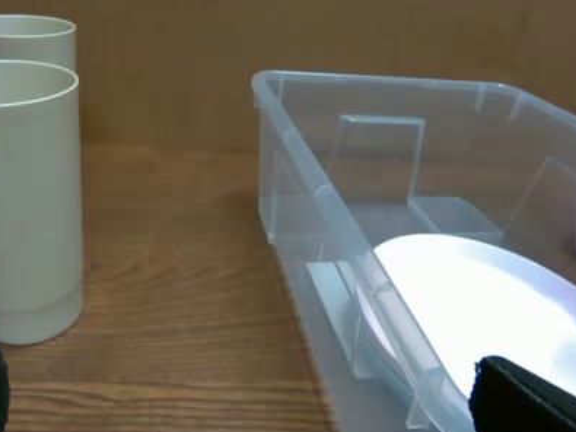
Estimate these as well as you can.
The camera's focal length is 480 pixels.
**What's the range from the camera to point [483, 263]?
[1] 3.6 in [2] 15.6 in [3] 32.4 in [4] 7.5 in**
[2]

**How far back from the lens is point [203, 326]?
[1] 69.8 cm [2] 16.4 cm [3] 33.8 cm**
[3]

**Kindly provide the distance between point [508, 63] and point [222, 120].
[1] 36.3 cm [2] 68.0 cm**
[1]

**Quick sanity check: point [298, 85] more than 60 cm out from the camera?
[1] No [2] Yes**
[1]

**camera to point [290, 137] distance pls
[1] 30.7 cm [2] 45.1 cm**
[1]

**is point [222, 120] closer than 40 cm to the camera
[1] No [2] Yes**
[1]

